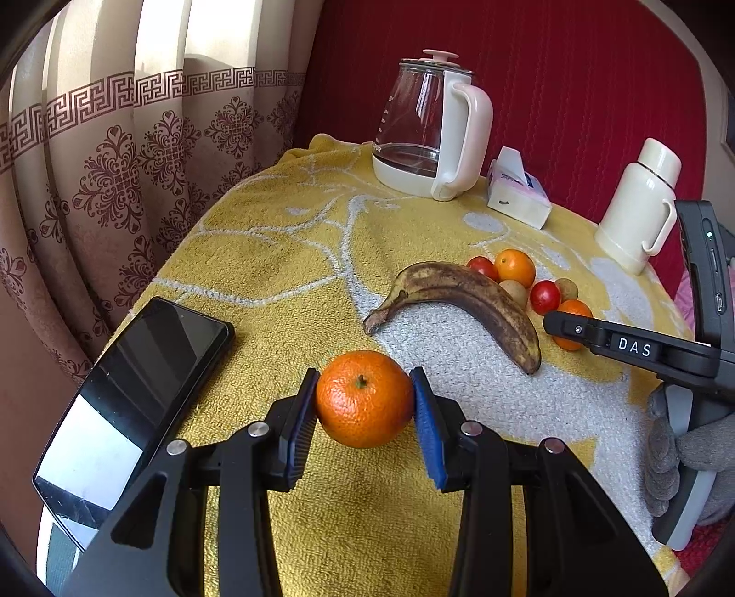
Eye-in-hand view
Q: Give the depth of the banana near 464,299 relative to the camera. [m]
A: 0.190
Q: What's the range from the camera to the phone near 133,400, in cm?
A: 10.3
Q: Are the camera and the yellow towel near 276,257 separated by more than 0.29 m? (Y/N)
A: N
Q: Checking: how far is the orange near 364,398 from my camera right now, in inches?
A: 3.7
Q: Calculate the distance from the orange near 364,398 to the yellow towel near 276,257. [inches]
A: 6.3
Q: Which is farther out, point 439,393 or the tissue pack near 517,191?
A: tissue pack near 517,191
